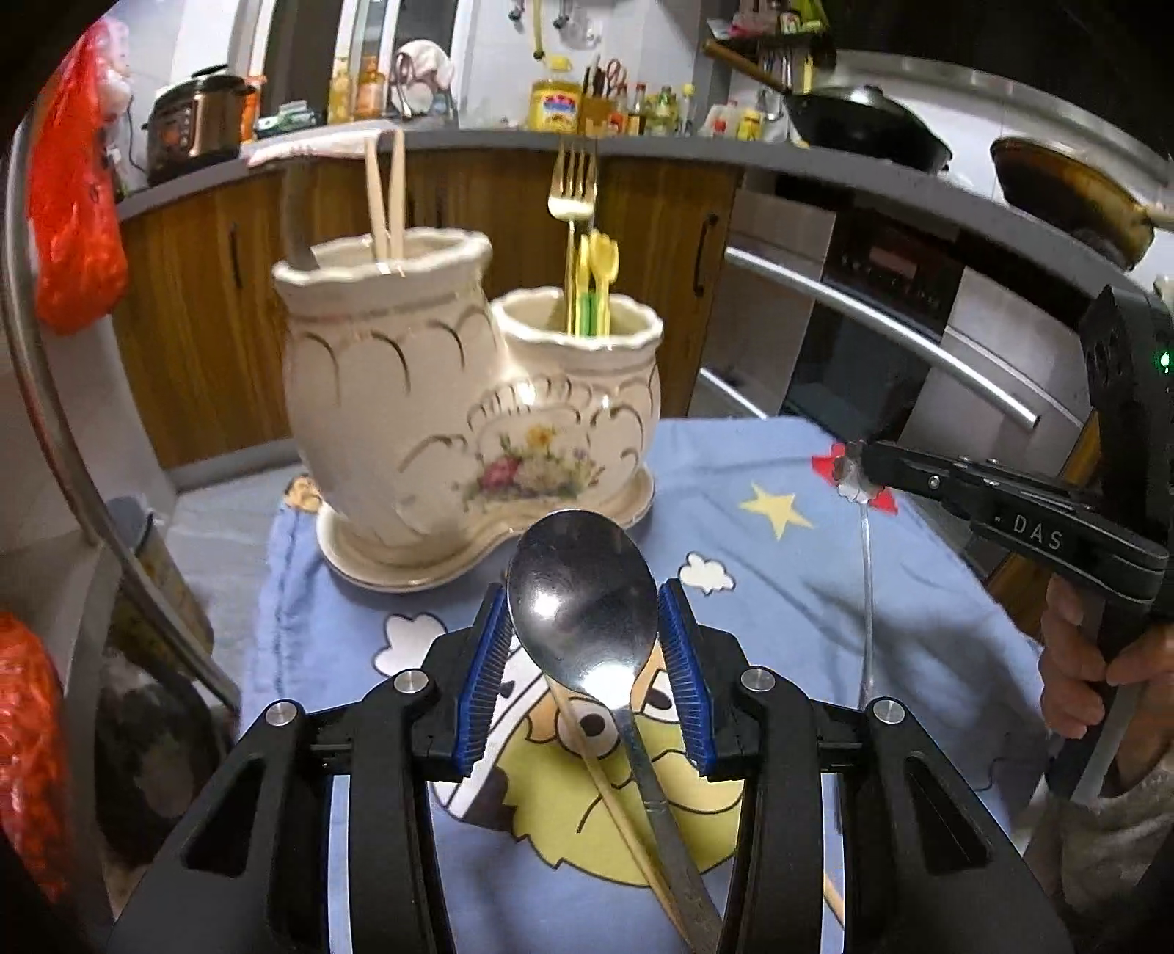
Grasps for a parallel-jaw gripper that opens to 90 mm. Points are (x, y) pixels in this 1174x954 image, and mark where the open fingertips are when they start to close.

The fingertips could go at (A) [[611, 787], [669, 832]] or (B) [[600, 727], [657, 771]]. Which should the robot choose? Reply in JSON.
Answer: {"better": "B", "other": "finger_hits_object"}

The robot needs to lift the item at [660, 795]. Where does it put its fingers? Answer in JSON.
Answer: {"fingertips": [[551, 743], [681, 785]]}

